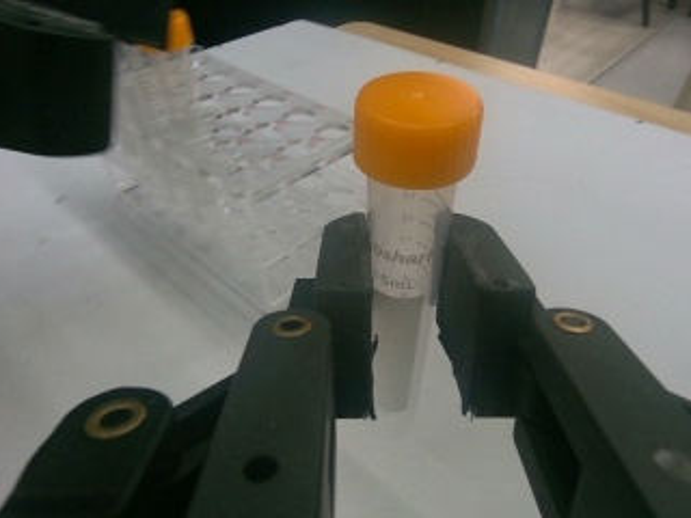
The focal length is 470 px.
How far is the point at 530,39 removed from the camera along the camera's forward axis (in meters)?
1.79

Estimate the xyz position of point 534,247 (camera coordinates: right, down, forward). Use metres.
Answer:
(0.111, -0.007, 0.268)

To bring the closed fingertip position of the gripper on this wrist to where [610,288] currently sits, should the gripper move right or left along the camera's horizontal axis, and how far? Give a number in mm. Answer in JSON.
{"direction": "right", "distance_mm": 127}

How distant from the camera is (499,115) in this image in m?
0.39

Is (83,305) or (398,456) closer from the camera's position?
(398,456)

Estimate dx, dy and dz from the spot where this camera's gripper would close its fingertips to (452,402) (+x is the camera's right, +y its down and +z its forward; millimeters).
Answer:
(30, 55, 85)

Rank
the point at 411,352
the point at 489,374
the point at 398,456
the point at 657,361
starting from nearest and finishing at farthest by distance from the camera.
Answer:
the point at 489,374
the point at 411,352
the point at 398,456
the point at 657,361

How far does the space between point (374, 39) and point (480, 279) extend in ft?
1.88

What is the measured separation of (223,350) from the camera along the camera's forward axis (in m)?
0.22

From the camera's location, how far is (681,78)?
2226 millimetres

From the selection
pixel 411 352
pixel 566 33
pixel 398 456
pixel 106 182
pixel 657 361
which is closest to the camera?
pixel 411 352

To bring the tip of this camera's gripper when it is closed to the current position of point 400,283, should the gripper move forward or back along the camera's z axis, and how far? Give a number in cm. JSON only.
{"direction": "back", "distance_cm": 2.7}

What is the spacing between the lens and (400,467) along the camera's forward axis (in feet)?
0.58

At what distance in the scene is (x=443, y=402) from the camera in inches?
7.76

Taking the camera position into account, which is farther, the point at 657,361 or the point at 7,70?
the point at 657,361

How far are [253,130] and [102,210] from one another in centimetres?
13.0

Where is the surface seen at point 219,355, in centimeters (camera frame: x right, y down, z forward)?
(-5.7, 4.4, 21.7)

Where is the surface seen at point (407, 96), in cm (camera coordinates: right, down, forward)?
(0.9, -2.3, 6.7)

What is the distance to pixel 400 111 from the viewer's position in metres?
0.06

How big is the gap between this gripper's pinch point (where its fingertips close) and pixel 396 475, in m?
0.10

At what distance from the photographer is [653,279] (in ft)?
0.81

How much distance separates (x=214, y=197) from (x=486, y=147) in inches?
8.63

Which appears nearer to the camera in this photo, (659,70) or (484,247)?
(484,247)

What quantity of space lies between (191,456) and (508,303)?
0.05 m

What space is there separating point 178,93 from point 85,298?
116 millimetres

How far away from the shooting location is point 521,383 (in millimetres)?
76

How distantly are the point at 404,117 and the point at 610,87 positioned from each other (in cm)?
253.8
